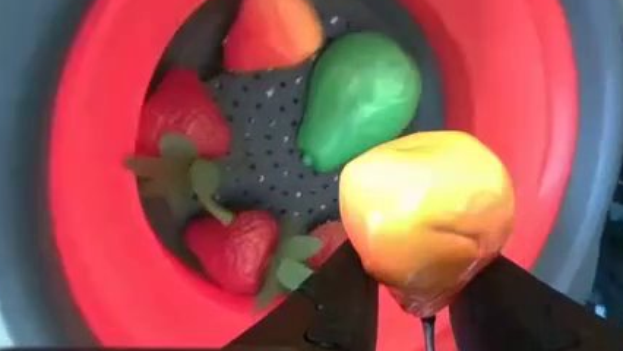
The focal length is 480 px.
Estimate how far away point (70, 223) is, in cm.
11.2
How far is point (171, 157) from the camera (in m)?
0.152
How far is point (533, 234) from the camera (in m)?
0.197
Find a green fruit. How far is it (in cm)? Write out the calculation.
Position in the image: (366, 87)
Endpoints: (308, 93), (413, 116)
Apparent size = √((413 − 308)² + (116 − 93)²) = 107 px
Real size ≈ 4.5 cm
Distance = focal length × real size / apparent size = 480 × 4.5 / 107 = 20.2 cm
